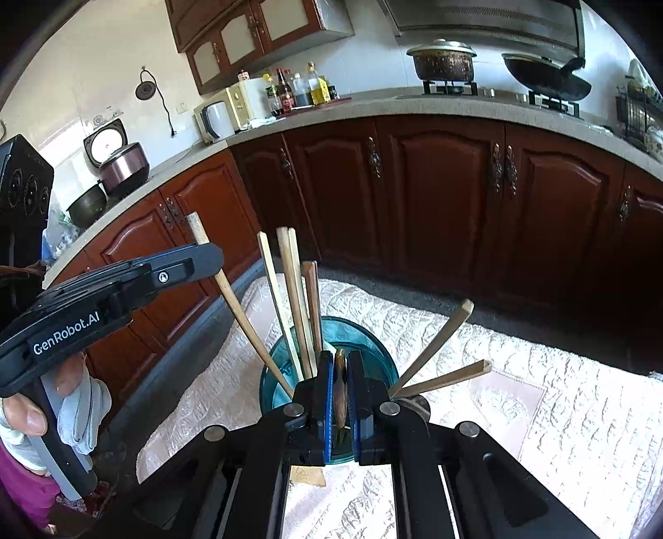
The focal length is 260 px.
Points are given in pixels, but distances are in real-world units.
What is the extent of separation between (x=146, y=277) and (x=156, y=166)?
167.3cm

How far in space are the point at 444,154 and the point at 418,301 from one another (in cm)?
63.8

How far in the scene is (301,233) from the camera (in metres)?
1.252

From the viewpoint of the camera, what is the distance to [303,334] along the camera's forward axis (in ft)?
0.733

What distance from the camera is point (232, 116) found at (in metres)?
1.077

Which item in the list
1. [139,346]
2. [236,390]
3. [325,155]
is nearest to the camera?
[236,390]

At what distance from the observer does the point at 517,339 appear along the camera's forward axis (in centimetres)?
25.3

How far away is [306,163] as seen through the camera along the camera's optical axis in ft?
3.042

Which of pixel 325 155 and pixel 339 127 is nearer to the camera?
pixel 339 127

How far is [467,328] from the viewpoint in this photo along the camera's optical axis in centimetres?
28.2

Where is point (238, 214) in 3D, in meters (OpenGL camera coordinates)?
(-0.505, 0.426, -1.250)

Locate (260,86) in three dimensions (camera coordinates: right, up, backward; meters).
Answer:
(-0.403, 1.138, -1.010)

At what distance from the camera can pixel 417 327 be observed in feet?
1.004

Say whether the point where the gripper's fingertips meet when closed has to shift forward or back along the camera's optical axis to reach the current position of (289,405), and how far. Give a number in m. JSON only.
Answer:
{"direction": "back", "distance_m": 0.048}

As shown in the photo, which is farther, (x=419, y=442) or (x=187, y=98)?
(x=187, y=98)

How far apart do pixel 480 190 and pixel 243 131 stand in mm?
1016

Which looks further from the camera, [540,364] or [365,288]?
[365,288]

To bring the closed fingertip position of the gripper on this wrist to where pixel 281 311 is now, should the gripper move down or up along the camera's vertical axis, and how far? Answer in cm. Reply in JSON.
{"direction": "up", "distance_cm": 2.1}

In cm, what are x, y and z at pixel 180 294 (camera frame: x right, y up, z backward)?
(-75.6, 0.2, -110.0)

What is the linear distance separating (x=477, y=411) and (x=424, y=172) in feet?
2.324

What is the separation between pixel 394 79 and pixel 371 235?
2.761ft

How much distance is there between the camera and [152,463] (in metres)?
0.262

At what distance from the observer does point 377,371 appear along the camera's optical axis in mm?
218

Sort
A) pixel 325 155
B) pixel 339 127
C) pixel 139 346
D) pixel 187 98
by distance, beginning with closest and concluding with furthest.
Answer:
pixel 339 127, pixel 325 155, pixel 139 346, pixel 187 98

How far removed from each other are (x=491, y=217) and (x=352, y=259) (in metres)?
0.673

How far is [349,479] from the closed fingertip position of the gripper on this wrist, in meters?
0.205

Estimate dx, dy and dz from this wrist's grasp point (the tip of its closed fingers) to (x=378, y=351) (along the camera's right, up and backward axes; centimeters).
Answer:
(3.7, -1.2, -8.2)
